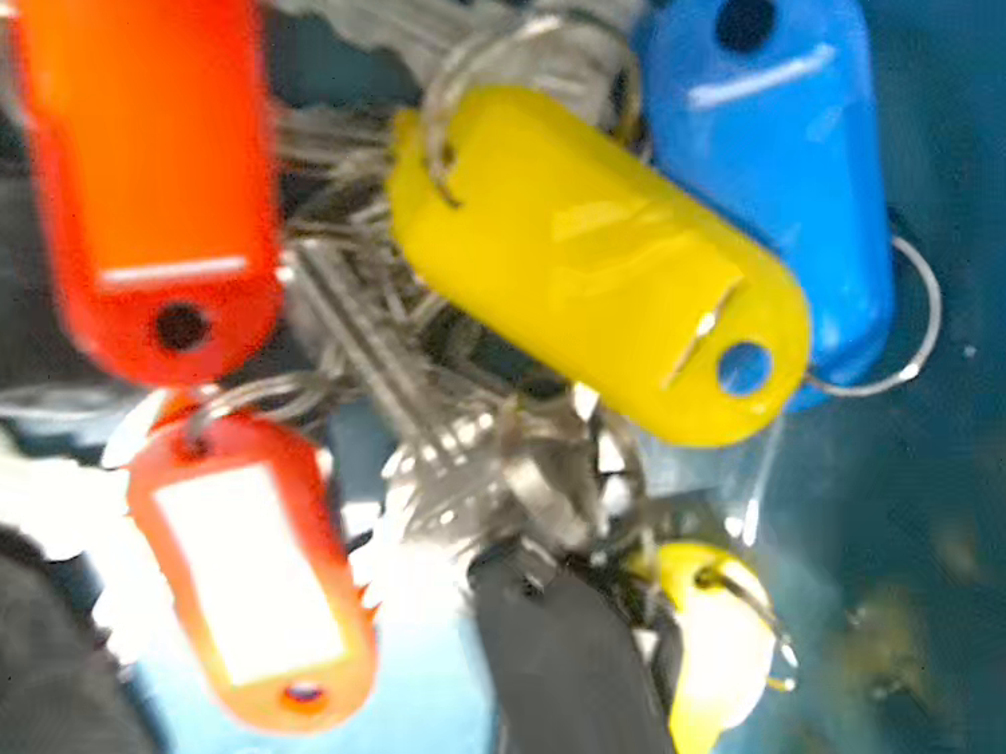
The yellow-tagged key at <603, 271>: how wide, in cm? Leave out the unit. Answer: 2.2
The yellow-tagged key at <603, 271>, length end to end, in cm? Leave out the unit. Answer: 4.9
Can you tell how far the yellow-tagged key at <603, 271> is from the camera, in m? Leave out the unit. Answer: 0.091
